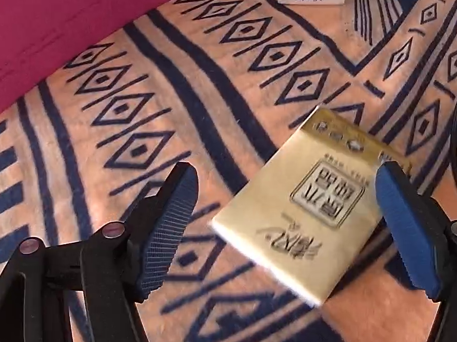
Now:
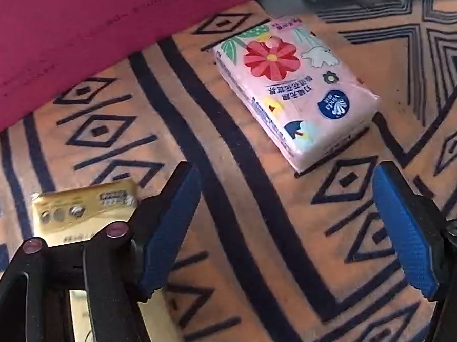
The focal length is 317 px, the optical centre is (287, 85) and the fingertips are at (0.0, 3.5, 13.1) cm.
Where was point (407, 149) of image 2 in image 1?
[356, 63]
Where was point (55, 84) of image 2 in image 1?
[64, 52]
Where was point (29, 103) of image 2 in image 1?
[43, 70]
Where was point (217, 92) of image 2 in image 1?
[196, 38]
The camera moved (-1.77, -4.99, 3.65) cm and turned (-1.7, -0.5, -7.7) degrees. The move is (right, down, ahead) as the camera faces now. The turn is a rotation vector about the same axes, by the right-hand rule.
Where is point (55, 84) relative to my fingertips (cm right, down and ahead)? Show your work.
Same point in image 1: (64, 52)
Lens distortion: too large to triangulate
Estimated depth ≈ 14.8 cm
Right of the camera ≈ -13.5 cm
Down from the camera ≈ -0.1 cm
Offset = (right, down, depth) − fingertips = (-13.5, -0.1, 14.8) − (0.0, 3.5, 13.1) = (-13.5, -3.6, 1.7) cm
Is that point where the fingertips would close? no
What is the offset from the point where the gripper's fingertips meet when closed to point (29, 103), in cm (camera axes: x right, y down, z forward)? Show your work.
Same point in image 1: (43, 70)
Lens distortion: too large to triangulate
Estimated depth ≈ 14.0 cm
Right of the camera ≈ -15.2 cm
Down from the camera ≈ 1.0 cm
Offset = (right, down, depth) − fingertips = (-15.2, 1.0, 14.0) − (0.0, 3.5, 13.1) = (-15.2, -2.5, 0.9) cm
Is that point where the fingertips would close? no
